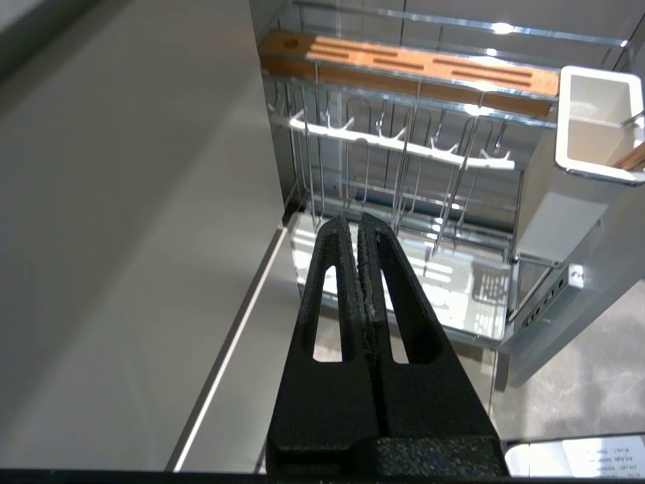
> What's the z-distance of the utensil box at <596, 127> from the camera?
a) 172.6 centimetres
b) 43.4 centimetres
c) 21.8 centimetres
d) 86.6 centimetres
b)
> Could you estimate how far the surface at <181, 147> is from the camera?
a) 63.8 centimetres
b) 29.4 centimetres
c) 138.3 centimetres
d) 300.0 centimetres
b)
> Please tell me the depth of the surface at <546, 247> as seen from the camera.
a) 50.3 centimetres
b) 15.9 centimetres
c) 28.3 centimetres
d) 89.5 centimetres
a)
> Of the surface at <569, 249> and the surface at <233, 236>, which has the smaller depth?
a) the surface at <233, 236>
b) the surface at <569, 249>
a)
> Distance of the surface at <251, 210> from camera < 19 centimetres?
a) No
b) Yes
a)
